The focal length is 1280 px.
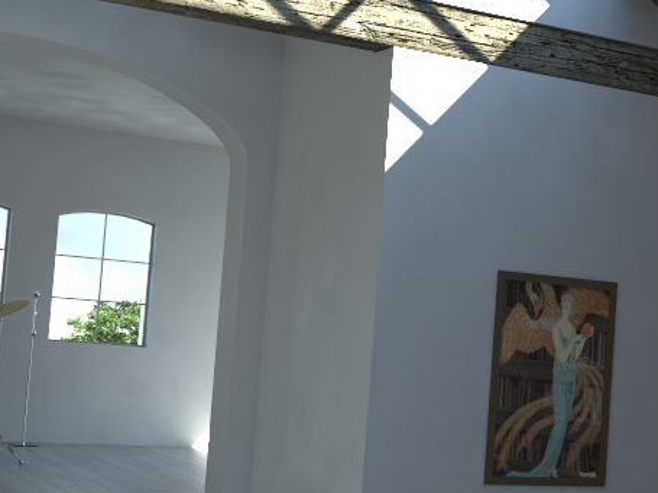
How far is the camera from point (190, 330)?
1239cm

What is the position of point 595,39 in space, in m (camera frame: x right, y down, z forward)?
(1.37, -1.07, 6.63)

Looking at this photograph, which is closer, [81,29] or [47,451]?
[81,29]

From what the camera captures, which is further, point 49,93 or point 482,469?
point 49,93

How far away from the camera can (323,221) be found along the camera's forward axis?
657 centimetres

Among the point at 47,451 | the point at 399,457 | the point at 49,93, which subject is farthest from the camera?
the point at 47,451

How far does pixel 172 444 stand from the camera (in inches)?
484

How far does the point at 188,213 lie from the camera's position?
40.8 feet

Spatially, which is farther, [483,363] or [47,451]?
[47,451]

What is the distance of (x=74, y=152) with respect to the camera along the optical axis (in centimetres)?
1193

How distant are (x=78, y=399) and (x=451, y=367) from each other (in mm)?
6471

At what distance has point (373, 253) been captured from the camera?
606cm

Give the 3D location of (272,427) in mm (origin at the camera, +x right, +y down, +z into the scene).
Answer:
(-303, 971, 6882)

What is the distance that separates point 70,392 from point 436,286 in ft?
21.4

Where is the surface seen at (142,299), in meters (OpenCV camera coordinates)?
(-1.79, 0.51, 12.30)

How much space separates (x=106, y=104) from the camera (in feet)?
34.7

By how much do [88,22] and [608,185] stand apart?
9.29ft

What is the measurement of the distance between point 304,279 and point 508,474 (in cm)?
144

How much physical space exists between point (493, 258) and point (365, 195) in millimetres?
710

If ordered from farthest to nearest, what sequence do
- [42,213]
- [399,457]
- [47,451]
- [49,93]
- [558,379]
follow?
[42,213], [47,451], [49,93], [558,379], [399,457]

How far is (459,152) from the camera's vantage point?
6222mm

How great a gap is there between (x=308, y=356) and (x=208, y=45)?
181 centimetres

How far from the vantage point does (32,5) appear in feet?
21.6
